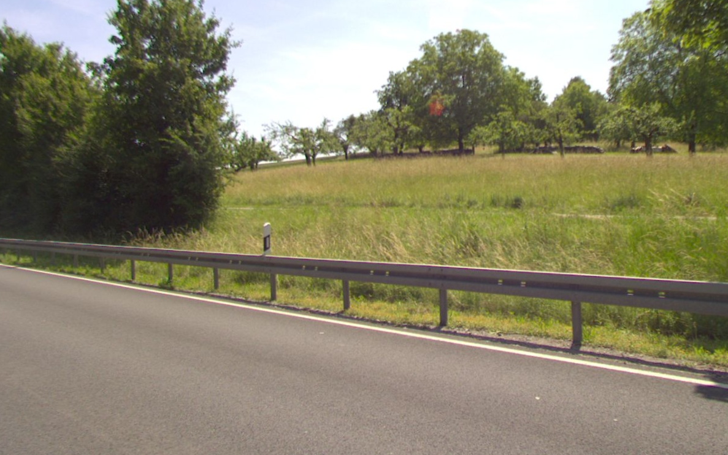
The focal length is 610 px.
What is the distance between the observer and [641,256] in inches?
406

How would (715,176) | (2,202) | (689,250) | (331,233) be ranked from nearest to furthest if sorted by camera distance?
(689,250) < (331,233) < (715,176) < (2,202)

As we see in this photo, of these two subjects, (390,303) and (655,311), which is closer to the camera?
(655,311)

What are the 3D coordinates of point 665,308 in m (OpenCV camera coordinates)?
(3.06, 0.81, 6.00)

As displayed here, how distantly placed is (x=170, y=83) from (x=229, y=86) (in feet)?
11.8

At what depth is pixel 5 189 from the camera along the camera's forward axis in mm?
46216

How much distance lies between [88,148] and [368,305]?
20.6 m

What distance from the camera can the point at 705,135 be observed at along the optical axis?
130 feet

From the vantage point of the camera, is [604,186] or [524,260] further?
[604,186]

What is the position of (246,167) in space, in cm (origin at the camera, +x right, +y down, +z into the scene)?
(-1061, -544, 5702)

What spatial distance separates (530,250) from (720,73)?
3825cm

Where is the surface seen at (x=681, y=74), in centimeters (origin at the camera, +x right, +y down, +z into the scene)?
(2166, -1015, 3974)

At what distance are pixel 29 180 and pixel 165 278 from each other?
63.6ft

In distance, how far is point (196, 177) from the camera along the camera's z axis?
22.8m

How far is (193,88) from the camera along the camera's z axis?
2327cm

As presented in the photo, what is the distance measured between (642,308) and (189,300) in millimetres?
8661

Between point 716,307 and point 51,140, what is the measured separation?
32.8 metres

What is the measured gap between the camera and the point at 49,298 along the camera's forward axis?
12970 mm

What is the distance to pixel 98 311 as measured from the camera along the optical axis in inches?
425

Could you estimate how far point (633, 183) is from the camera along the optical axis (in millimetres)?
19951

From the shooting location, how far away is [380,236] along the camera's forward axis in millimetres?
15293

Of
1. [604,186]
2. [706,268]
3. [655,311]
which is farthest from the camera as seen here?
[604,186]

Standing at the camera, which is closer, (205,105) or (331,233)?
(331,233)
